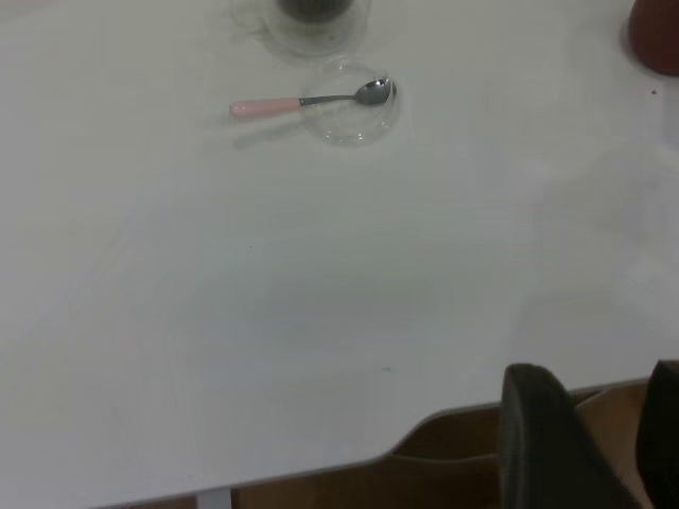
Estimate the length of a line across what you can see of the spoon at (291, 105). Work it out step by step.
True span ≈ 14.1 cm
Edge pixels: (232, 115), (390, 89)
Span in the image = sqrt((390 - 232)^2 + (115 - 89)^2) = 160 px
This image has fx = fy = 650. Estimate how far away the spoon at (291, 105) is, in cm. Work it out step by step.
Depth = focal length * true span / span in the image = 650 * 14.1 / 160 = 57.3 cm
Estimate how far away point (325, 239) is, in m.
0.524
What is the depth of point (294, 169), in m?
0.553
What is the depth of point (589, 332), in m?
0.482
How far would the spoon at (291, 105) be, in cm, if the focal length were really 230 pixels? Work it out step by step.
Depth = focal length * true span / span in the image = 230 * 14.1 / 160 = 20.3 cm
